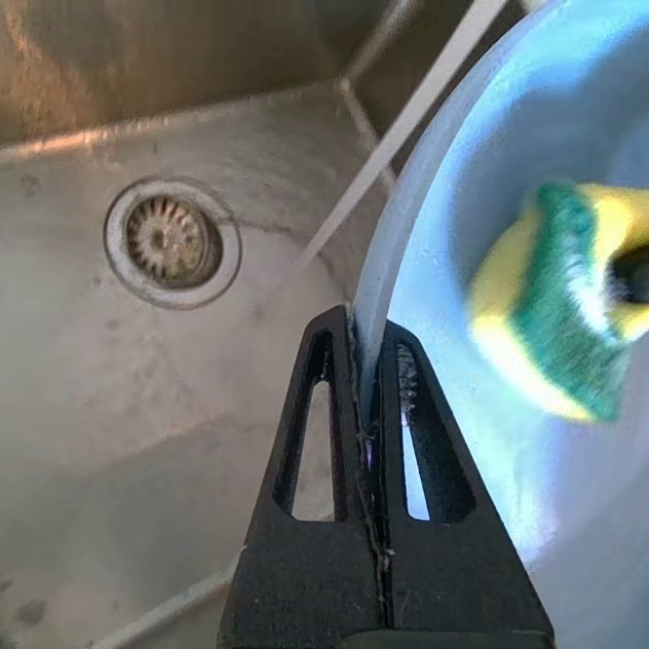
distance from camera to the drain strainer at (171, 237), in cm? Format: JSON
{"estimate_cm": 54}
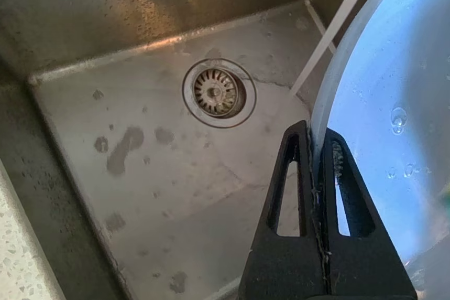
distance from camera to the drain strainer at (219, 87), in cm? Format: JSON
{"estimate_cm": 54}
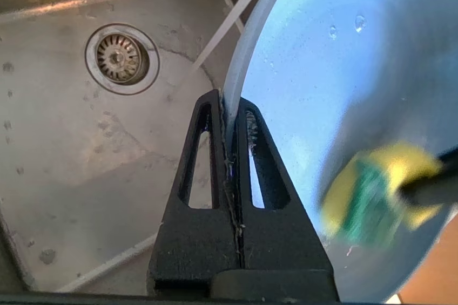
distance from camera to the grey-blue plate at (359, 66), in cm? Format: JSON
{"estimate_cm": 20}
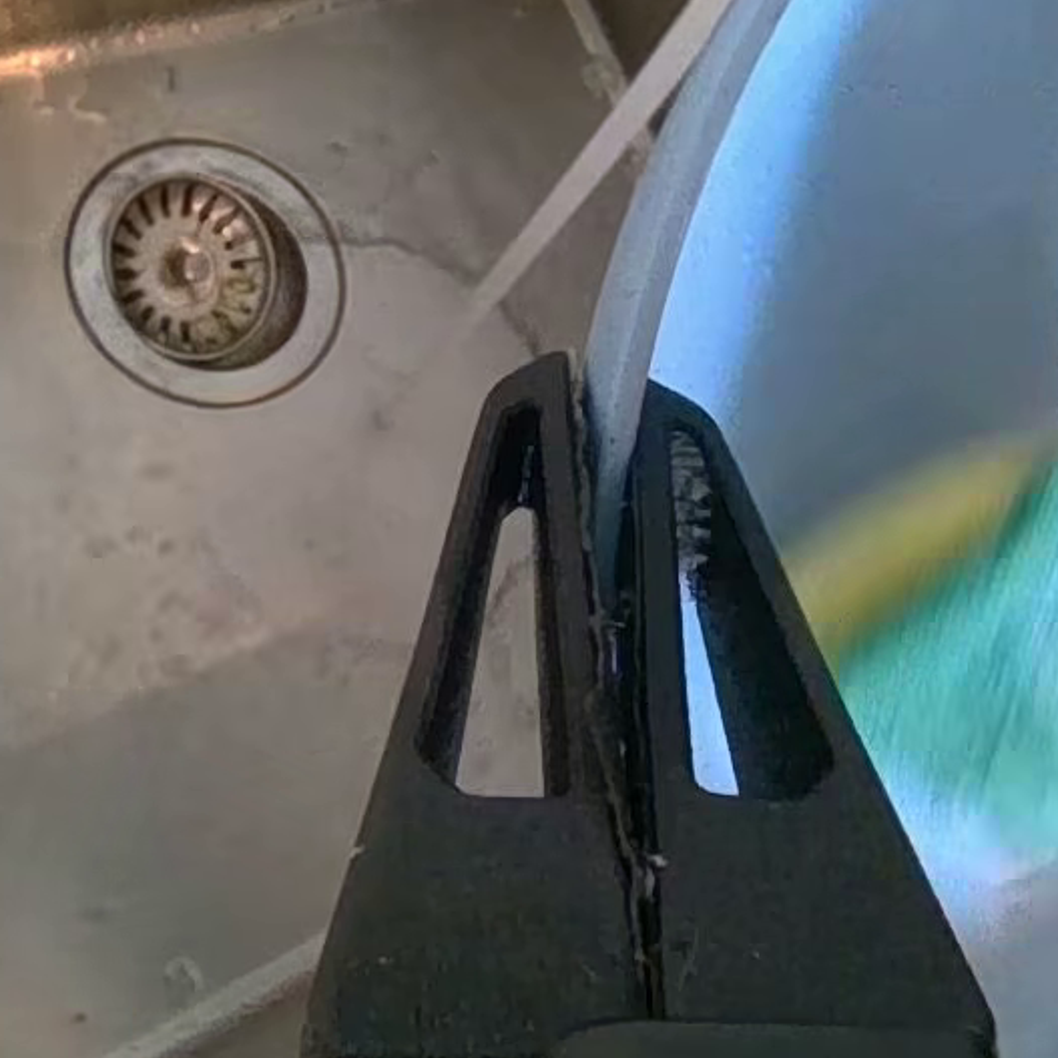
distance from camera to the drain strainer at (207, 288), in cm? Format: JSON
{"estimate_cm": 54}
